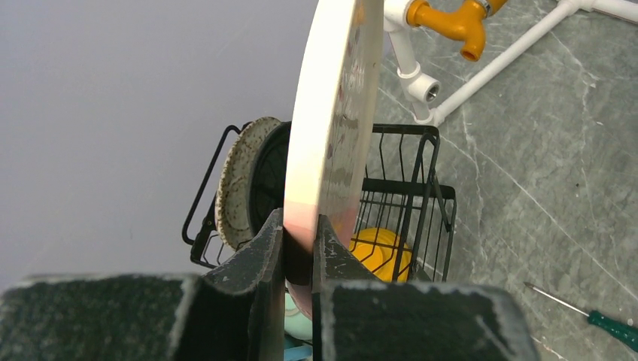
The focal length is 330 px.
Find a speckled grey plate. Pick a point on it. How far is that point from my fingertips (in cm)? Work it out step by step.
Where the fingertips would meet: pixel (304, 220), depth ~ 14.9 cm
Speckled grey plate: pixel (231, 203), depth ~ 37.5 cm
Ahead = object depth - fingertip depth = 37.5 - 14.9 = 22.6 cm
Right of the fingertips ~ -9.4 cm
Down from the fingertips ~ 0.7 cm
Distance = sqrt(ahead**2 + right**2 + down**2) = sqrt(22.6**2 + (-9.4)**2 + 0.7**2) = 24.5 cm
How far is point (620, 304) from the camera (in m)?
0.408
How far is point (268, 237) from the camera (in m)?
0.108
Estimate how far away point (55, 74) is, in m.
0.370
